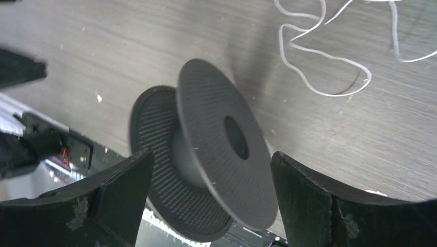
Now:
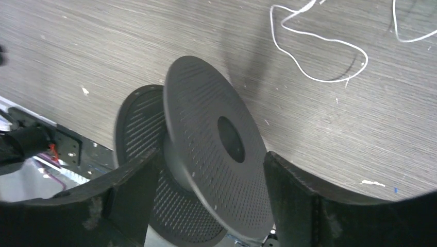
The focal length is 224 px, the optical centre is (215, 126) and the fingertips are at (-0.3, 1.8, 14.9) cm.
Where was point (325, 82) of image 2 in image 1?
[330, 96]
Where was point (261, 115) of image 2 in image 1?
[268, 126]
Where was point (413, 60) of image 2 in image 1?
[412, 78]
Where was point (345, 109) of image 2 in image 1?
[348, 122]
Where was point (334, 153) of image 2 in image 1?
[338, 163]
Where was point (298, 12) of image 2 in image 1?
[306, 31]
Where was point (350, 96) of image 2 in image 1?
[354, 110]
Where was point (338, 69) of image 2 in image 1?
[342, 84]
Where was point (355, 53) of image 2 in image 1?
[359, 70]
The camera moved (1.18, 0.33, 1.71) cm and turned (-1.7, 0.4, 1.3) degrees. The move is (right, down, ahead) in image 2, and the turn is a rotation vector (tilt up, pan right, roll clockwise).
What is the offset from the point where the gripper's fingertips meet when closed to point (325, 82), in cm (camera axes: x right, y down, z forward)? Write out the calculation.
In image 1: (330, 96)
Lens distortion: small
Corrected for the turn = (330, 96) rotated by (1.7, -0.4, -1.3) degrees = (328, 87)
Shift in y = 87 - 82 = 5 px, too small to triangulate
Depth by eye ≈ 28.7 cm
Right of the camera = (x - centre x) × depth / focal length = (325 - 215) × 28.7 / 224 = 14.1 cm
Down from the camera = (y - centre y) × depth / focal length = (82 - 126) × 28.7 / 224 = -5.6 cm
Offset = (right, down, depth) - fingertips = (14.1, -5.6, 28.7) - (-0.3, 1.8, 14.9) = (14.4, -7.4, 13.8) cm
Between the fingers? no
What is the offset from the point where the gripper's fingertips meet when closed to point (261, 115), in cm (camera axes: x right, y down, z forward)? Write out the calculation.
In image 1: (268, 126)
Lens distortion: small
Corrected for the turn = (268, 126) rotated by (1.7, -0.4, -1.3) degrees = (266, 118)
Shift in x = 266 - 261 = 5 px, too small to triangulate
Depth by eye ≈ 32.8 cm
Right of the camera = (x - centre x) × depth / focal length = (261 - 215) × 32.8 / 224 = 6.7 cm
Down from the camera = (y - centre y) × depth / focal length = (115 - 126) × 32.8 / 224 = -1.6 cm
Offset = (right, down, depth) - fingertips = (6.7, -1.6, 32.8) - (-0.3, 1.8, 14.9) = (7.0, -3.4, 17.9) cm
Between the fingers? no
